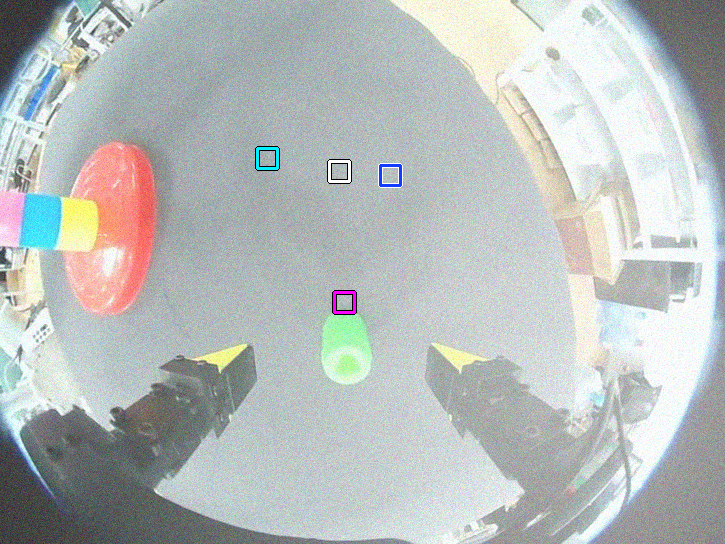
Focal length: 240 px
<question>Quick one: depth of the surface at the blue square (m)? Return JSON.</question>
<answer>{"answer_m": 0.15}</answer>
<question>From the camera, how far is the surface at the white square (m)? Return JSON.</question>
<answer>{"answer_m": 0.15}</answer>
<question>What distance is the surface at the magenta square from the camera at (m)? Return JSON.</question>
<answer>{"answer_m": 0.16}</answer>
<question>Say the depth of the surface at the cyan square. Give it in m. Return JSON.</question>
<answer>{"answer_m": 0.15}</answer>
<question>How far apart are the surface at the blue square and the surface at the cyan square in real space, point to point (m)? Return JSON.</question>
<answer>{"answer_m": 0.09}</answer>
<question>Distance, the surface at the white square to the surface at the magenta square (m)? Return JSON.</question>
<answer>{"answer_m": 0.09}</answer>
